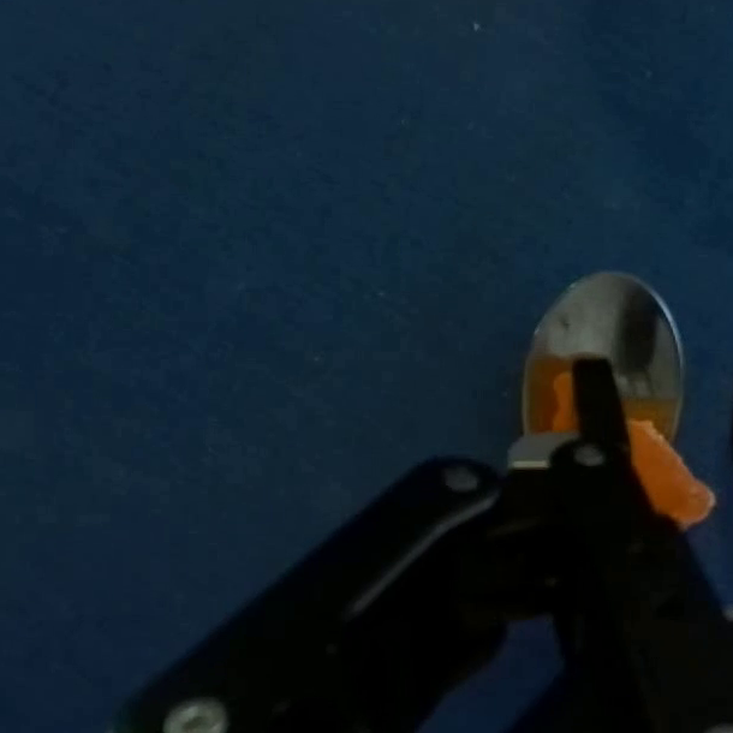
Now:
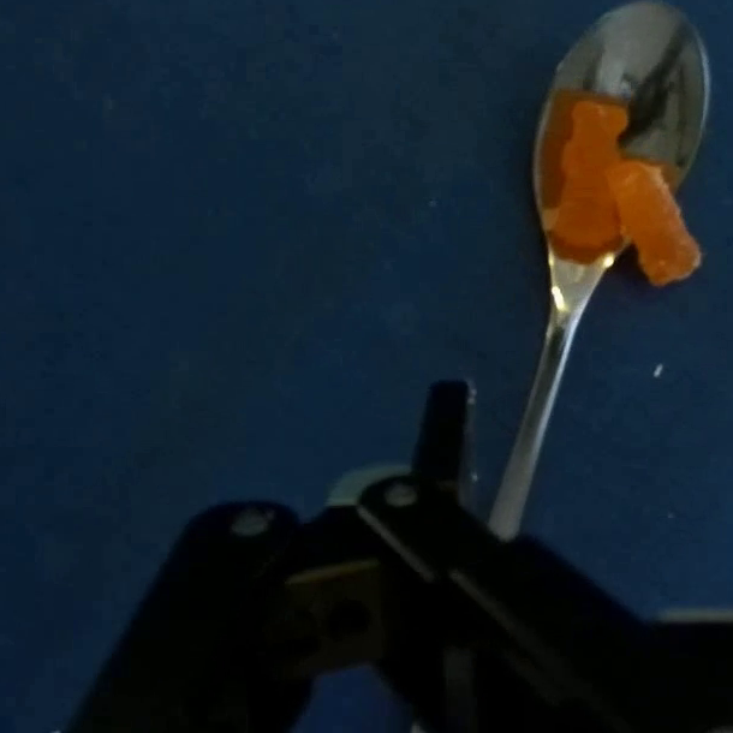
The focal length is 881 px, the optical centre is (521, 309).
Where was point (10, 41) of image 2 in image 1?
[24, 430]
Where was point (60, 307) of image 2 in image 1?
[103, 671]
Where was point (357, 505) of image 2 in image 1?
on the gripper
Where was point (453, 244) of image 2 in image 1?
hidden
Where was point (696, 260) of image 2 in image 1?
[710, 501]
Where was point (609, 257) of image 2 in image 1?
hidden
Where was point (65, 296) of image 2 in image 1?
[106, 660]
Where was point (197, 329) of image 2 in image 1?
hidden
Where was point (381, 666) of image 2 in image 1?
on the gripper
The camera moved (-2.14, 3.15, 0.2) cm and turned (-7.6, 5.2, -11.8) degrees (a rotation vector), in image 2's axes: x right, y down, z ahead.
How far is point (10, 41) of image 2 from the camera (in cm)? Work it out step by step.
In image 1: (24, 430)
Lens distortion: small
Without the rotation = (24, 430) rotated by (7.6, -5.2, 11.8) degrees = (-89, 198)
Disparity in y = 198 - 41 = 157 px
Pixels from centre = 198 - 309 = -111 px
Depth = (focal length · move down - pixels from centre · move ahead) / disparity = (881 · 3.15 - (-111) · 0.2) / 157 = (2775.15 - (-22.2)) / 157 = 2797.35 / 157 = 17.8 cm
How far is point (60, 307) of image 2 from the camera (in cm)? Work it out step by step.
In image 1: (103, 671)
Lens distortion: small
Without the rotation = (103, 671) rotated by (7.6, -5.2, 11.8) degrees = (-36, 456)
Disparity in y = 456 - 307 = 149 px
Pixels from centre = 456 - 309 = 147 px
Depth = (focal length · move down - pixels from centre · move ahead) / disparity = (881 · 3.15 - 147 · 0.2) / 149 = (2775.15 - 29.4) / 149 = 2745.75 / 149 = 18.4 cm
